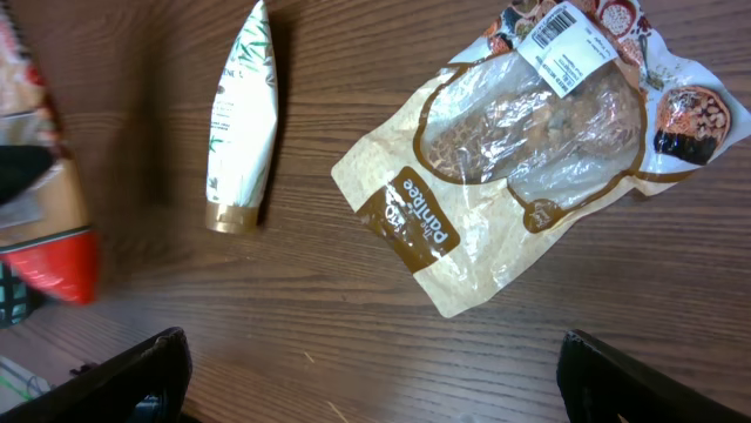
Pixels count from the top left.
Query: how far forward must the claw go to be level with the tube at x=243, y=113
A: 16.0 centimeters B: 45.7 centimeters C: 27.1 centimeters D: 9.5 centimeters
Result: C: 27.1 centimeters
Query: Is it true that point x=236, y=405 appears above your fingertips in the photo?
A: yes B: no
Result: B: no
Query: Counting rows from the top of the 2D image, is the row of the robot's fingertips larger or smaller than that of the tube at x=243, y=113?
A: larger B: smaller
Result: A: larger
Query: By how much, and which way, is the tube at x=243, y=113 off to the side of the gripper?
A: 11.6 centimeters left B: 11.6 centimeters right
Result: A: 11.6 centimeters left
